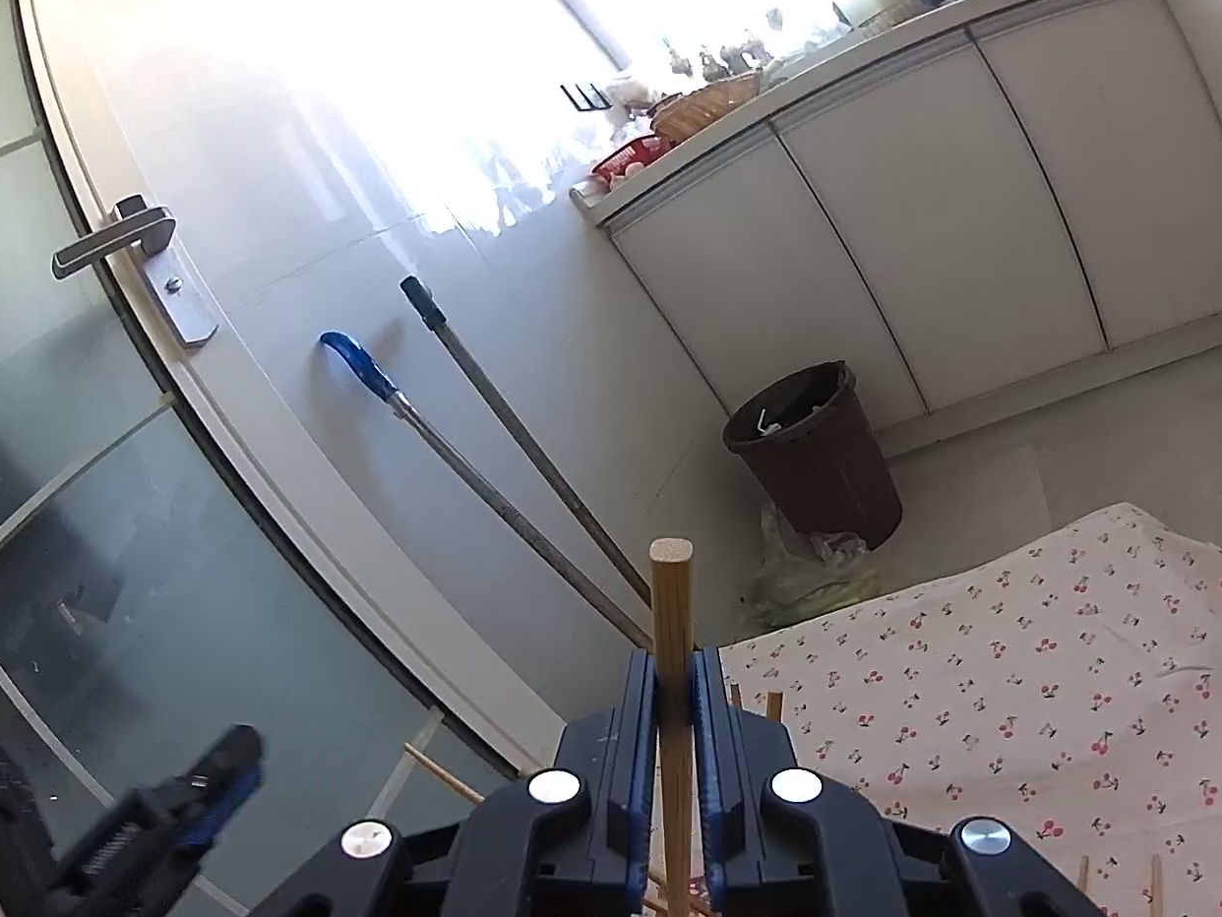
For my lab report, what is the width of the brown bin? Answer in inches.
8.5 inches
Would you say the cloth at (1094, 688) or the brown bin is farther from the camera?
the brown bin
distance from the brown bin at (822, 466) to the cloth at (1094, 688)? Answer in inches.
26.8 inches
